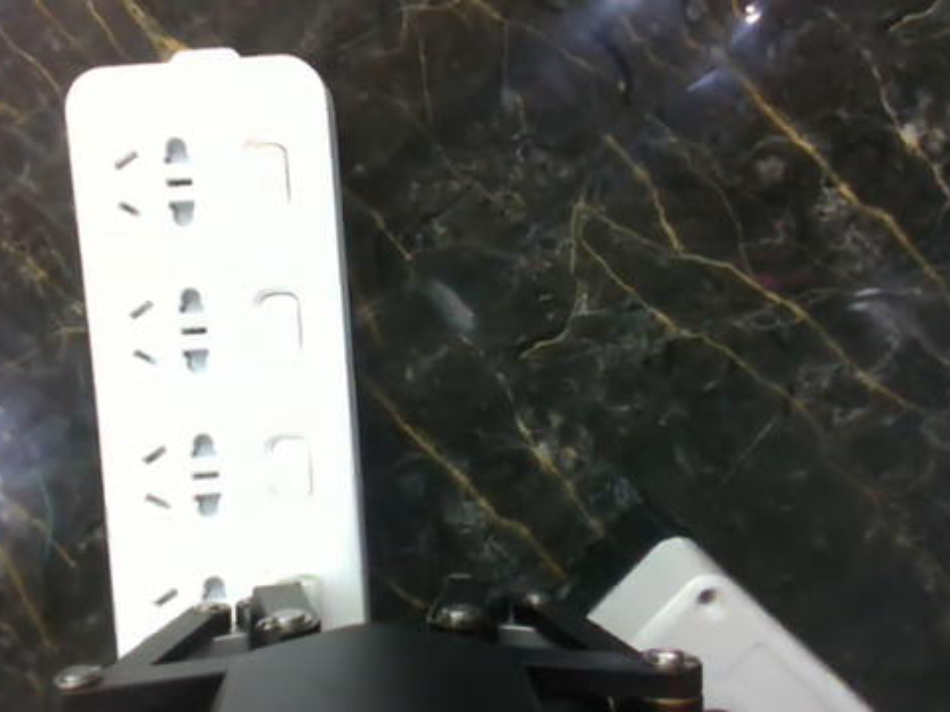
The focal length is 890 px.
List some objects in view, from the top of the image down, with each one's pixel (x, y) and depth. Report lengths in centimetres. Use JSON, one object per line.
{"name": "white plastic object", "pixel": [206, 182], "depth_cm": 24.6}
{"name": "white plastic object", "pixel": [675, 598], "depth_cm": 21.6}

